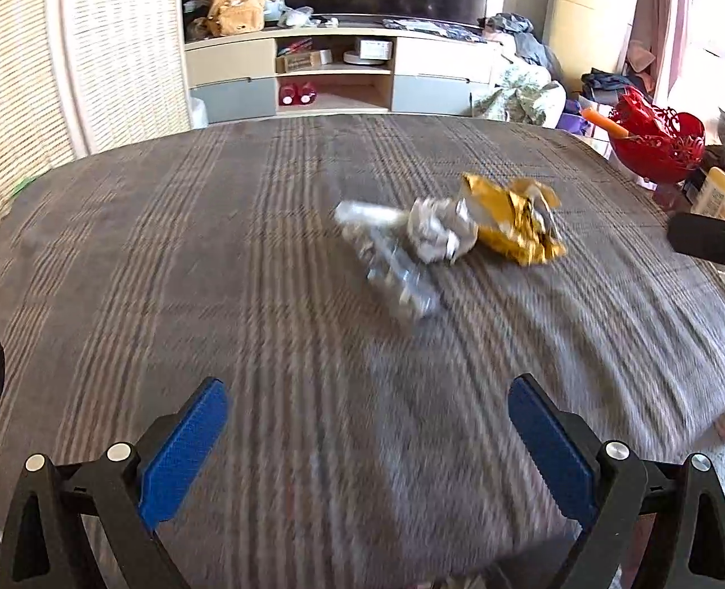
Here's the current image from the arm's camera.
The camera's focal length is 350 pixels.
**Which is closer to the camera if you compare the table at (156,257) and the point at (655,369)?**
The point at (655,369)

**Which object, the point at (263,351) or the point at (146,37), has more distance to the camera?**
The point at (146,37)

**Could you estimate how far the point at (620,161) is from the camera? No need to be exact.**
19 in

